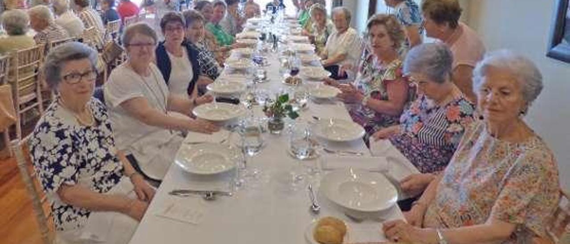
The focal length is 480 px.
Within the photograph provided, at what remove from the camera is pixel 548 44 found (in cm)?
271

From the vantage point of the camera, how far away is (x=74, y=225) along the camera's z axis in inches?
64.6

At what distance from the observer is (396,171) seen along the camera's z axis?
1.92 m

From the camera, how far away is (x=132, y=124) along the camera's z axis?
2.25m

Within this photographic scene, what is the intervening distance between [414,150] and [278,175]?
2.38 ft

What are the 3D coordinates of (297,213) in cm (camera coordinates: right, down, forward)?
(4, 27, 140)

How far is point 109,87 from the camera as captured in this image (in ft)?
7.20

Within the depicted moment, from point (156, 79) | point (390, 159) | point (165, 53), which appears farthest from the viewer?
point (165, 53)

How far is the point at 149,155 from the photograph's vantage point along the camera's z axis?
7.32 ft

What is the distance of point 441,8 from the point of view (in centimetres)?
263

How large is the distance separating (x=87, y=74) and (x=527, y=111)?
146 centimetres

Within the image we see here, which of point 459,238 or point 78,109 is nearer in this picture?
point 459,238

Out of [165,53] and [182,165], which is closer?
[182,165]

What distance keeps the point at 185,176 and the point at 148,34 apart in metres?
0.95

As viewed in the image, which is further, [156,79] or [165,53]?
[165,53]

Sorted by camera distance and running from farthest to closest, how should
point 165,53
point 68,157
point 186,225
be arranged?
point 165,53, point 68,157, point 186,225

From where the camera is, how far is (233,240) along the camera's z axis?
4.10ft

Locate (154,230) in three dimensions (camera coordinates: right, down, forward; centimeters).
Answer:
(-35, 29, 127)

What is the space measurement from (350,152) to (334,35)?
127 inches

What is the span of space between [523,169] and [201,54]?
106 inches

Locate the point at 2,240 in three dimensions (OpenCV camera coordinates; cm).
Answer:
(-151, 63, 255)

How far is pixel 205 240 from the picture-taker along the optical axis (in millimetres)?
1244

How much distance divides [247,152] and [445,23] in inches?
58.5
